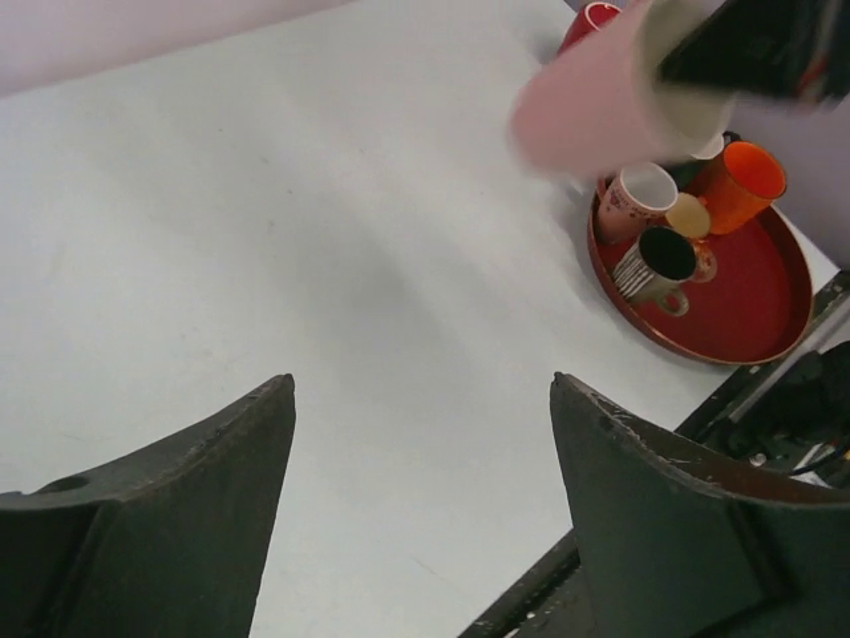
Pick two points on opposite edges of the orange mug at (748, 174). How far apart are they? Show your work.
Real size ≈ 10.4 cm
Edges: (709, 210), (771, 155)
Size in the image = √((771 - 709)² + (210 - 155)²) = 83 px
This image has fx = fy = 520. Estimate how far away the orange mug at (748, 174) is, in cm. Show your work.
Distance from the camera = focal length · real size / size in the image = 520 · 10.4 / 83 = 65.2 cm
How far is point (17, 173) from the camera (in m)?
0.515
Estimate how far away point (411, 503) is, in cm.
46.5
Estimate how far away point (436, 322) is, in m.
0.545
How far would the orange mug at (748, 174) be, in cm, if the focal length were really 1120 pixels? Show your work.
Distance from the camera = focal length · real size / size in the image = 1120 · 10.4 / 83 = 140.3 cm
